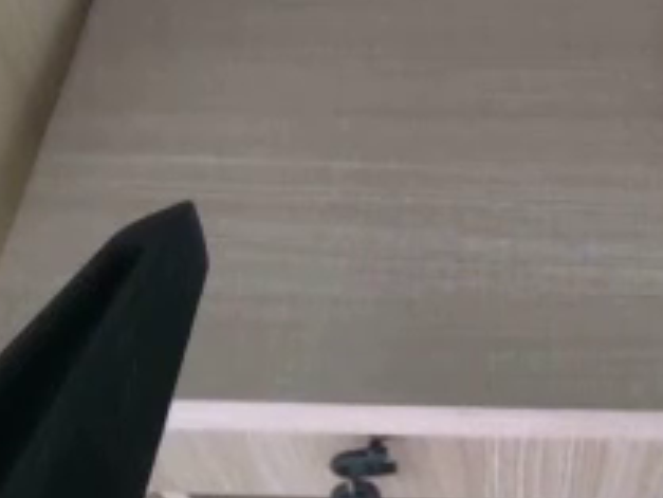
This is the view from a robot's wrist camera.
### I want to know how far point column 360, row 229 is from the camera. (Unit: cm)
49.6

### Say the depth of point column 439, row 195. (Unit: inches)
19.8

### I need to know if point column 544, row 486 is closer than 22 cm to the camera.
no

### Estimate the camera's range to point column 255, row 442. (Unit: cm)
51.5

